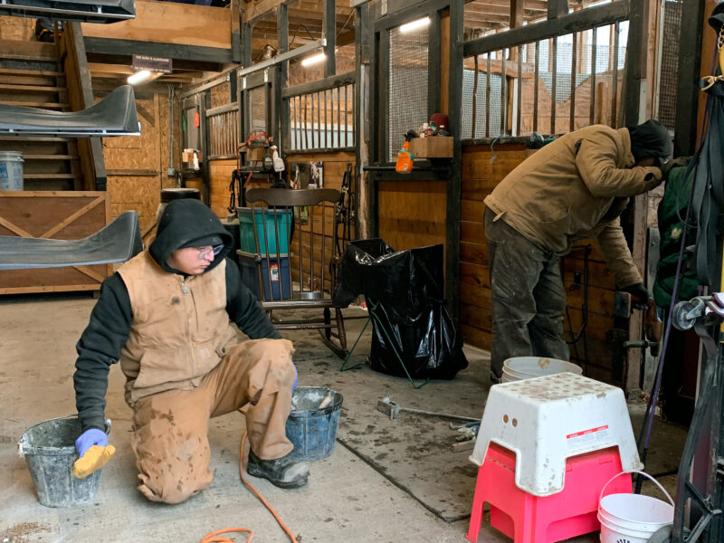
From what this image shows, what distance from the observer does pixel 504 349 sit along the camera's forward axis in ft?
11.3

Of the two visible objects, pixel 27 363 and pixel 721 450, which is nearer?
pixel 721 450

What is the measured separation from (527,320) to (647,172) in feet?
3.10

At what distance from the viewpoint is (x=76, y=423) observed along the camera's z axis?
2400 millimetres

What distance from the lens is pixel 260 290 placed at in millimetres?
4188

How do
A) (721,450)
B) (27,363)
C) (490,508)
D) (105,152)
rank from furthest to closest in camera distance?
(105,152) > (27,363) > (490,508) > (721,450)

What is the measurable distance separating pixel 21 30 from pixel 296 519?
8.95 meters

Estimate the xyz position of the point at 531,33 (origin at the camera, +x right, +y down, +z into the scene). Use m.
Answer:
(0.88, -1.24, 3.67)

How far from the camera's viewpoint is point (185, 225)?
220 centimetres

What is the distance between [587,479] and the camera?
1.97m

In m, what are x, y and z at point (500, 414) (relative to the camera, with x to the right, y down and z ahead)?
(0.39, 0.40, 1.99)

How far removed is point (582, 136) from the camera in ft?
10.1

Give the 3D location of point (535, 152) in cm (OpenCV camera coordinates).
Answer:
(85, -59, 346)

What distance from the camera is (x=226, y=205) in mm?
9055

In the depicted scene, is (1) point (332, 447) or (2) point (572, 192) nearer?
(1) point (332, 447)

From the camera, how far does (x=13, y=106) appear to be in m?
2.69

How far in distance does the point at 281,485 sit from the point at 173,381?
1.67ft

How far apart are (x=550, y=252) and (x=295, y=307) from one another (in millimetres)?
1465

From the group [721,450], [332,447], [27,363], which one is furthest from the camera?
[27,363]

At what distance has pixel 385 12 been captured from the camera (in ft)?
16.3

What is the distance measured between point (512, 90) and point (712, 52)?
87.0 inches

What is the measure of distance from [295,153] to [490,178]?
10.4 ft

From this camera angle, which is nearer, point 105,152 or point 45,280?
point 45,280
